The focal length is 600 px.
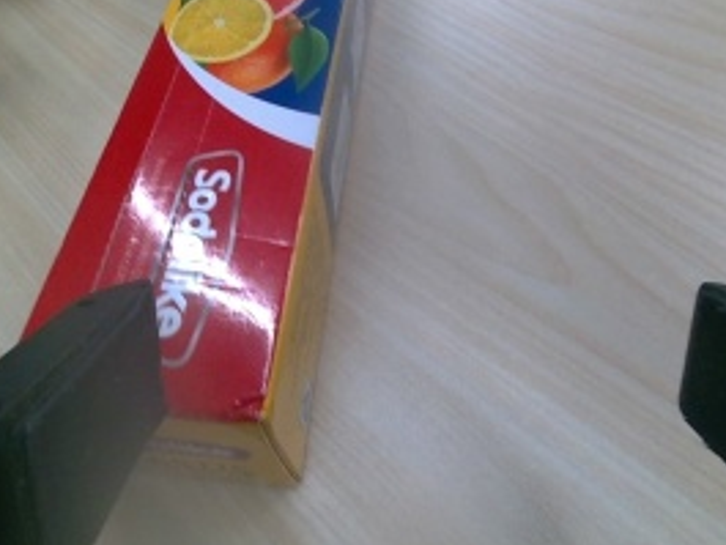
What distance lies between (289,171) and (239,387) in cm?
5.3

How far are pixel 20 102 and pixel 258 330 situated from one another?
174 mm

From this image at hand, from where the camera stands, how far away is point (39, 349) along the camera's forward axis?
72 mm

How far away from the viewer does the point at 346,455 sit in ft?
0.51

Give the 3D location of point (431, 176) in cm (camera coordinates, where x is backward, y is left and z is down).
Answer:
(-20.1, -2.3, -3.2)

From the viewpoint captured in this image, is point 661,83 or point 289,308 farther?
point 661,83

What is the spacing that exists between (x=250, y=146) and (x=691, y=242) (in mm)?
136

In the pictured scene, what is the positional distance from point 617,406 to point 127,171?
0.14 meters

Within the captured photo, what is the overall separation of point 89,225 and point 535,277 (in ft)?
0.40

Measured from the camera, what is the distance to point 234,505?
151 mm

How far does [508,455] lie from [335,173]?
9.2 centimetres

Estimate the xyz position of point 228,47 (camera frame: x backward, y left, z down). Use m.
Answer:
(-0.160, 0.036, -0.061)

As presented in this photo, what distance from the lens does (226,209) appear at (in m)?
0.14

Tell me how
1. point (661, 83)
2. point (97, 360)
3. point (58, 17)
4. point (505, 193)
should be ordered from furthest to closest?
1. point (58, 17)
2. point (661, 83)
3. point (505, 193)
4. point (97, 360)

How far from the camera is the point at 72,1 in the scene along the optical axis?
261 millimetres

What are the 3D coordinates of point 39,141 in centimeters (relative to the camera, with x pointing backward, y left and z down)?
(-21.8, 11.9, -4.8)

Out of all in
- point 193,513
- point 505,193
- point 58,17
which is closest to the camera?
point 193,513

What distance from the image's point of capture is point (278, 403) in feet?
0.39

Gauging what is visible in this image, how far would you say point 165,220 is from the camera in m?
0.13

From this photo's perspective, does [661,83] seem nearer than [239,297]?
No

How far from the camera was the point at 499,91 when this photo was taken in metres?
0.22

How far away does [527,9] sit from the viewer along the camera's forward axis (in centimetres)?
24.3

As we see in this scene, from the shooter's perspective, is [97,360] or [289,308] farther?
[289,308]
